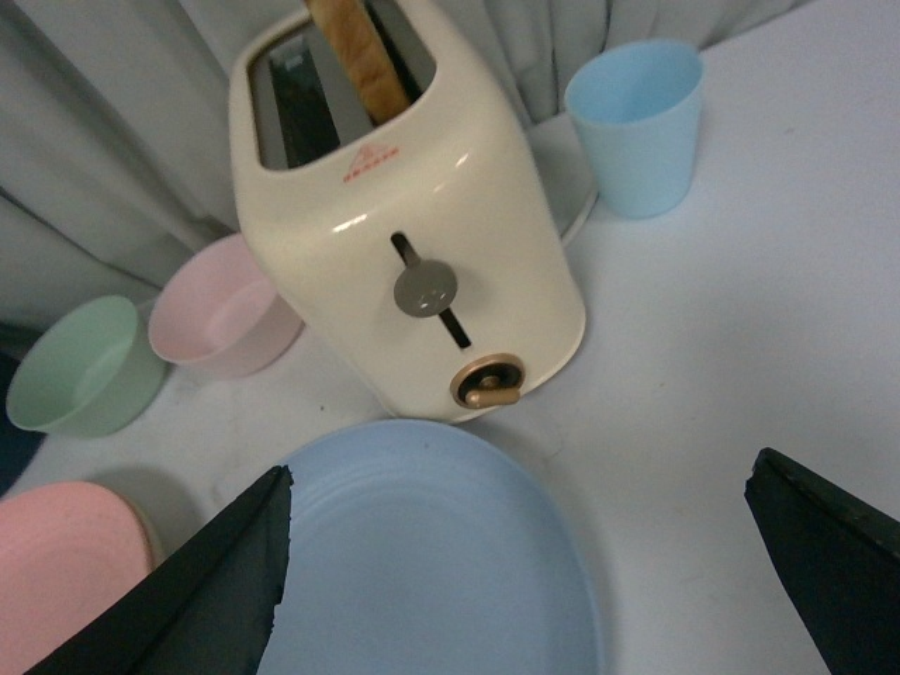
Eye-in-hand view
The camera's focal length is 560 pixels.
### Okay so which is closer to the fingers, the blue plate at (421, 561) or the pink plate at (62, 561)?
The blue plate

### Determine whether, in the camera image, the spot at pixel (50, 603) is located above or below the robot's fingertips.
Below

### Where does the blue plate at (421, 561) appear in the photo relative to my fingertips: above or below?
Below

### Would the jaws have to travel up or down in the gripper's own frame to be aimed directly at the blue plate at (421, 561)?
Down

